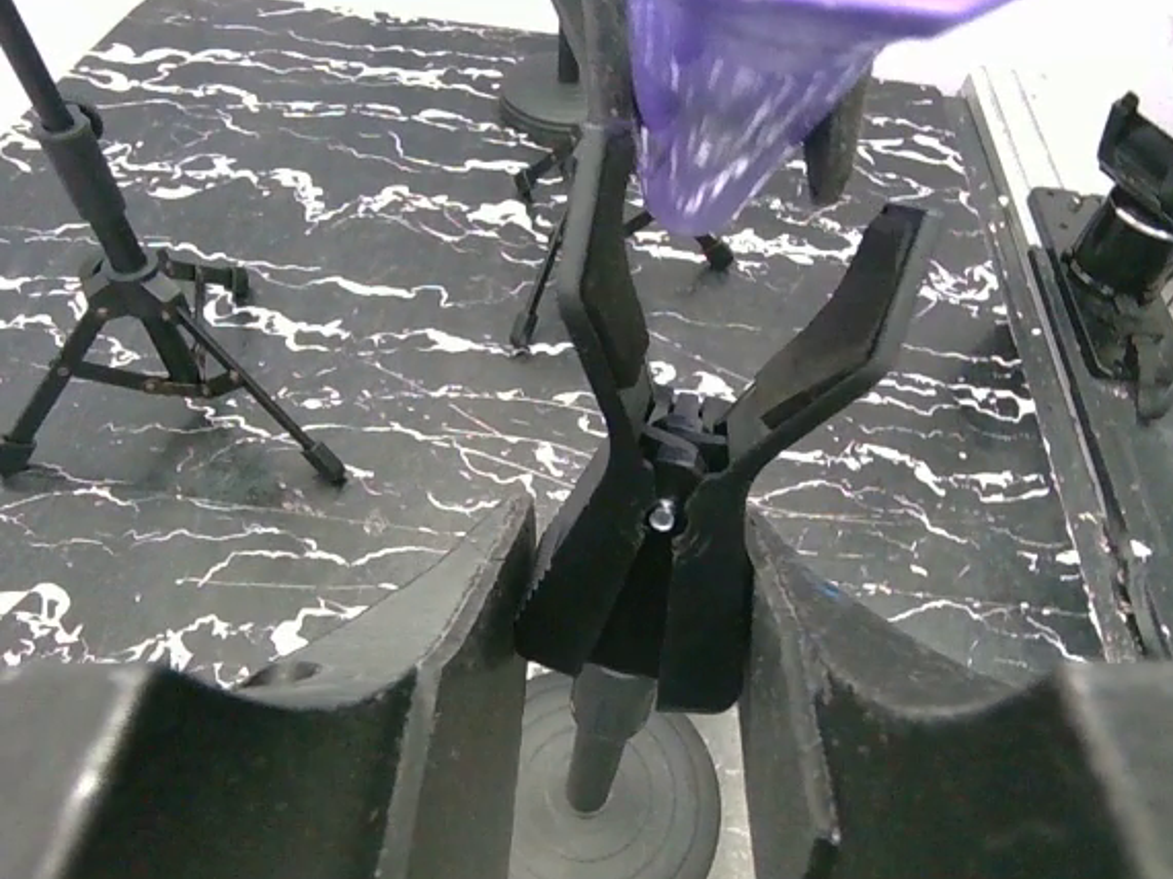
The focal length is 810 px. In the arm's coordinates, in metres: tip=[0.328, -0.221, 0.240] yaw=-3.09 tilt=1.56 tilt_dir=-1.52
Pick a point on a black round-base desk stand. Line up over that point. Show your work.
Black round-base desk stand: pixel (590, 822)
Spot straight below the gripper: (593, 782)
Offset right in the picture ~ 0.001 m
Offset up in the picture ~ -0.001 m
Picture right, in the arm's axes = (cos(yaw), sin(yaw)) = (cos(-3.09), sin(-3.09)) = (-0.999, -0.052)
Picture up, in the arm's axes = (-sin(yaw), cos(yaw)) = (0.052, -0.999)
Move = offset right * picture right + offset up * picture up = 0.001 * (-0.999, -0.052) + (-0.001) * (0.052, -0.999) = (-0.001, 0.001) m
Target = tip + move = (0.328, -0.221) + (-0.001, 0.001) = (0.327, -0.220) m
Distance to move = sqrt((-0.001)**2 + 0.001**2) = 0.001 m
Lined up before moving (within 0.02 m)? 0.001 < 0.02, so yes
